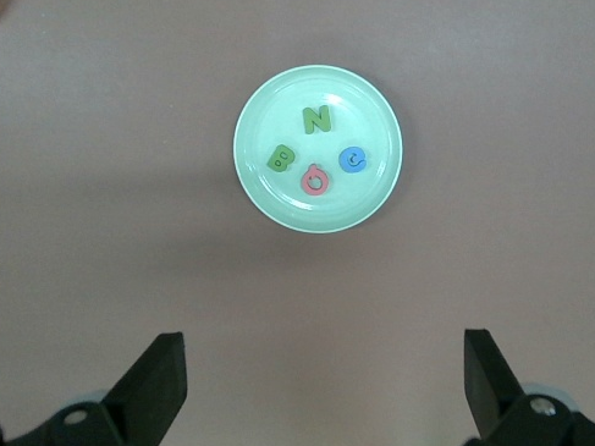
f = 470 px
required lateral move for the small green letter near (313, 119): Left.
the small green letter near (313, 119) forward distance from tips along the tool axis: 416 millimeters.
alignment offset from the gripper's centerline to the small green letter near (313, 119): Left: 36 millimeters, up: 70 millimeters.
